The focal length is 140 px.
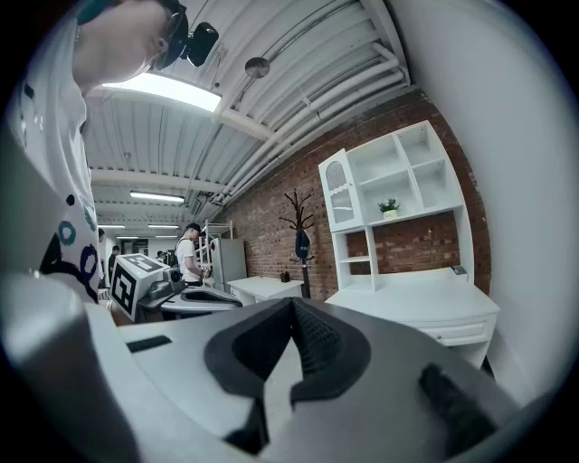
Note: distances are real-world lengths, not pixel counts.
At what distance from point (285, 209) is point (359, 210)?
3.971ft

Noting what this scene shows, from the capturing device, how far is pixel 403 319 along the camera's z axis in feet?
1.558

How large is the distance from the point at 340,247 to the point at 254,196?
2041 mm

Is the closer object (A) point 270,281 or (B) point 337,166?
(B) point 337,166

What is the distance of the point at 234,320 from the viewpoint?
6.9 cm

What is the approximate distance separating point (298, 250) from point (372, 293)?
0.735 metres

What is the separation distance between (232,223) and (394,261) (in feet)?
10.863

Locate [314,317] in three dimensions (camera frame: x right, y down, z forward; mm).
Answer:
(16, 59, 82)

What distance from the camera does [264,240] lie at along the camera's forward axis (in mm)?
2330

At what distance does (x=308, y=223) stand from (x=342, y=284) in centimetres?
86.3

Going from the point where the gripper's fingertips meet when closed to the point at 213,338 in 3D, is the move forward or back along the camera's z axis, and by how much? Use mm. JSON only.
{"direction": "back", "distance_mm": 59}

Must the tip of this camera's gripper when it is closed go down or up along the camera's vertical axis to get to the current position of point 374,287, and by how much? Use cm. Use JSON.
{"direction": "down", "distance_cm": 36.9}

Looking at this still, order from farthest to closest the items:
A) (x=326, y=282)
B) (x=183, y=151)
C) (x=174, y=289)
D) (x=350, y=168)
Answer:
(x=183, y=151)
(x=326, y=282)
(x=350, y=168)
(x=174, y=289)

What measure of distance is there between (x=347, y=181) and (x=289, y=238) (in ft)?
3.732

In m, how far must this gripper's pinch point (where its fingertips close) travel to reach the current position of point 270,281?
1.963

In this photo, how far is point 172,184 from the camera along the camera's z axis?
229.0 centimetres

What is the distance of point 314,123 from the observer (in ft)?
4.378

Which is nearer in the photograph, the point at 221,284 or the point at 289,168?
the point at 289,168

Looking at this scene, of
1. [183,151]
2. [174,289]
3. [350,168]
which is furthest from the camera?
[183,151]

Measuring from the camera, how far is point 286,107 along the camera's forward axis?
145.4cm

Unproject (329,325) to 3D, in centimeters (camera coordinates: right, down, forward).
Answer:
(2.2, 5.5, 6.8)

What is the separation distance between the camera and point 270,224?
2.229 metres

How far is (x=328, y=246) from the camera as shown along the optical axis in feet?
4.910

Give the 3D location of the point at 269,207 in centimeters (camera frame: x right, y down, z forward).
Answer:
(-37.4, -39.2, 227.7)

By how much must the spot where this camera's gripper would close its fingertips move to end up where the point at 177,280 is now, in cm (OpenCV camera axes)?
(-17.5, 2.8, 6.8)

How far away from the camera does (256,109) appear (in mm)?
1441

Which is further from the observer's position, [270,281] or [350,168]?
[270,281]
